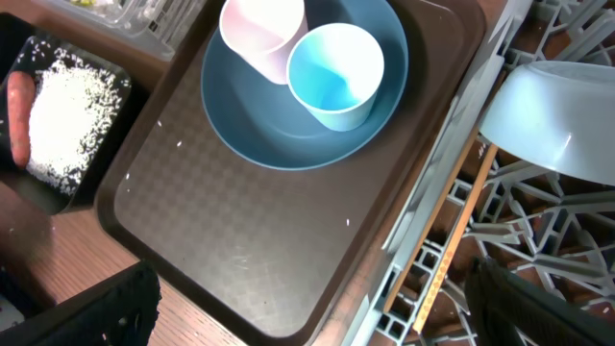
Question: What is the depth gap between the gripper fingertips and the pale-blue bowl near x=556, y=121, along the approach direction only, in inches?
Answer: 4.2 inches

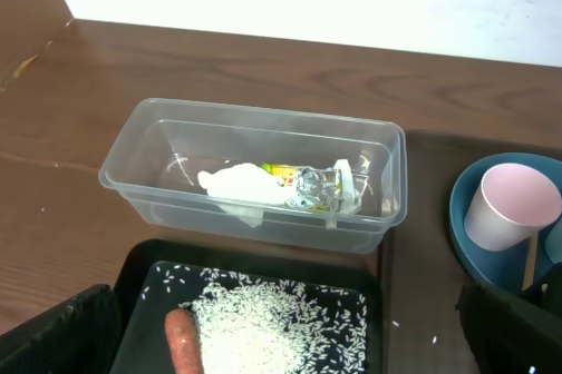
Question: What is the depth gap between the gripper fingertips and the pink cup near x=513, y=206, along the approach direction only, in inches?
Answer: 9.7 inches

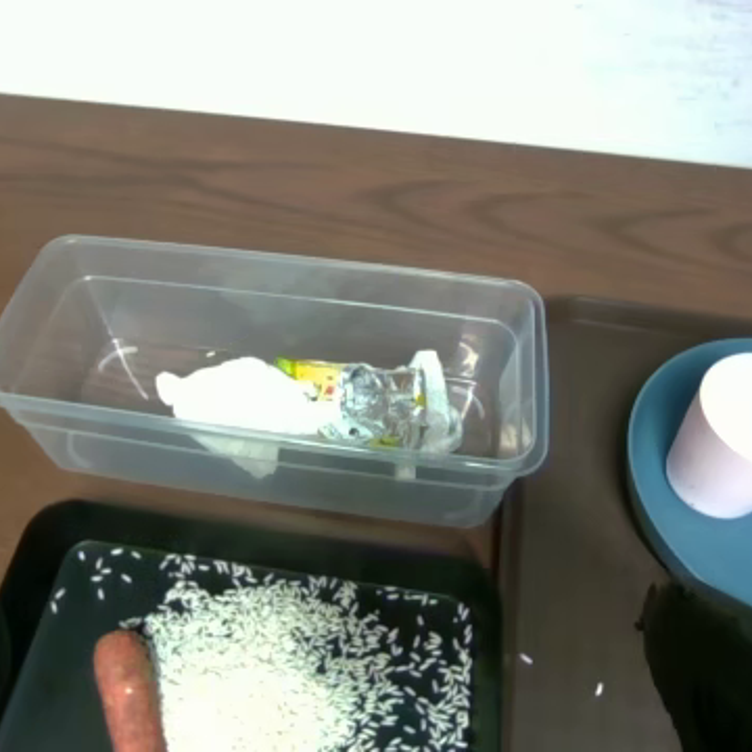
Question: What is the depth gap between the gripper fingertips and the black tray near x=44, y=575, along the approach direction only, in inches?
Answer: 9.2 inches

